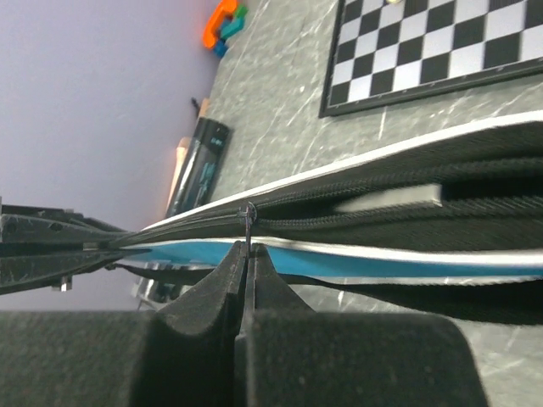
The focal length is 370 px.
Can you tell how far point <206, 300> is from the camera, in centimeters?

8.5 cm

From where this photo was taken, how far away is point <405, 131>, in centimeters?

47.7 cm

How far into the scene is point <253, 133>, counting from the camera, in centimeters?

72.2 cm

What is the distance between point <253, 133> and point <206, 300>, measured point to point, in centimeters?

65.7 cm

Find the depth of point <200, 96>. Report lengths in centimeters.

93.5 cm

